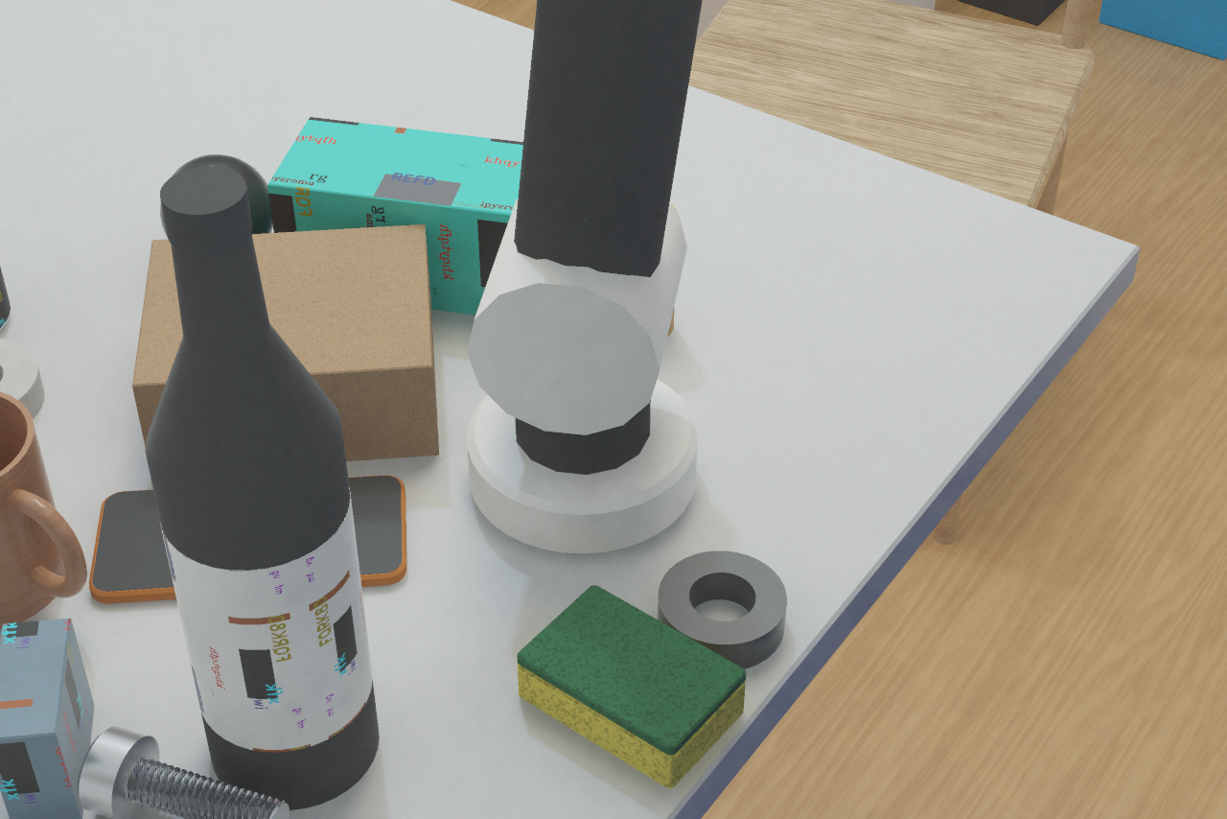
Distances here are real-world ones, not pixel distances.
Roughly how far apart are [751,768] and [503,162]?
1054 mm

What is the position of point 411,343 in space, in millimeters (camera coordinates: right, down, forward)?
(-104, -34, 978)

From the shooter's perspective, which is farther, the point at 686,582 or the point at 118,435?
the point at 118,435

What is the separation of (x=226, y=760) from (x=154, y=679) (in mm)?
85

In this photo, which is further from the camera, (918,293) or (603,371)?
(918,293)

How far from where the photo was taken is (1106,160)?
2.85 m

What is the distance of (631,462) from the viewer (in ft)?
3.12

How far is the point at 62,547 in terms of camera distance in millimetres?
866

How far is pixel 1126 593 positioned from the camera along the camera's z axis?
7.122ft

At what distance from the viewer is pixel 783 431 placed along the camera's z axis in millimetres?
1021

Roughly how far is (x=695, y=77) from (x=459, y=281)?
1.12m

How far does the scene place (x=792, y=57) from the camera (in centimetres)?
218.0

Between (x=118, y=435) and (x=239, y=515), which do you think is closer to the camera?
(x=239, y=515)

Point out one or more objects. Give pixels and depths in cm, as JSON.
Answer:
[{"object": "sponge", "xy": [632, 685], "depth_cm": 84.6}]

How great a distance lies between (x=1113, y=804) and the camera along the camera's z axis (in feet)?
6.38

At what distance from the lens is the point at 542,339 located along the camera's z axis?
2.858ft

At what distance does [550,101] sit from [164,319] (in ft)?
0.95

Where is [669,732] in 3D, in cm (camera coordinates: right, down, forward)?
(2.4, 14.1, 82.6)
